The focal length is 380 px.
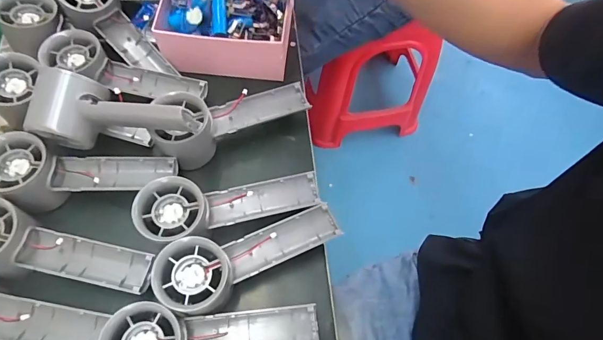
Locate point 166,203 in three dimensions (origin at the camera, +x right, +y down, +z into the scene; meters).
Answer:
(-0.116, 0.030, 0.326)

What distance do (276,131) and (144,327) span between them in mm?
231

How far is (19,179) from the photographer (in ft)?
1.066

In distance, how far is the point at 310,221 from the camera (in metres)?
0.346

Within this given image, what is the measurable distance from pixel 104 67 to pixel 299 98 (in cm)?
20.3

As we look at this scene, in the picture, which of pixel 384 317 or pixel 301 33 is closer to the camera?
pixel 384 317

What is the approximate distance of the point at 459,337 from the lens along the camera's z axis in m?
0.390

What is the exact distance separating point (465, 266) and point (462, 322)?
0.219 feet

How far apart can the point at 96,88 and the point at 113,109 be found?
0.039m

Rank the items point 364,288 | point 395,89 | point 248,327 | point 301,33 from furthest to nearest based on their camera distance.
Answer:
point 395,89
point 301,33
point 364,288
point 248,327

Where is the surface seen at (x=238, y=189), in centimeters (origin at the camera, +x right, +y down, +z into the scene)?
(-5.8, 1.9, 35.1)

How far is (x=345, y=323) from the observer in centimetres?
44.3

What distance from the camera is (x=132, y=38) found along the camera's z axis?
0.424 m

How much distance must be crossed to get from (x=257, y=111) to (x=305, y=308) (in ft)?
0.668

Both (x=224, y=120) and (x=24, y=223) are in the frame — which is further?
(x=224, y=120)

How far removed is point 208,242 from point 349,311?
22.9 centimetres

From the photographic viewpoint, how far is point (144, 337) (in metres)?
0.279

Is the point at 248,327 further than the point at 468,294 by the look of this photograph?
No

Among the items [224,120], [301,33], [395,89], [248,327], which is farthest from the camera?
[395,89]

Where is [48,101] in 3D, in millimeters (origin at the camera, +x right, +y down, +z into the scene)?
(-214, -57, 327)

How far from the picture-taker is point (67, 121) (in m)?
0.328

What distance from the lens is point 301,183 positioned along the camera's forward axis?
0.360 metres

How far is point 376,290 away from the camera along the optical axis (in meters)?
0.482
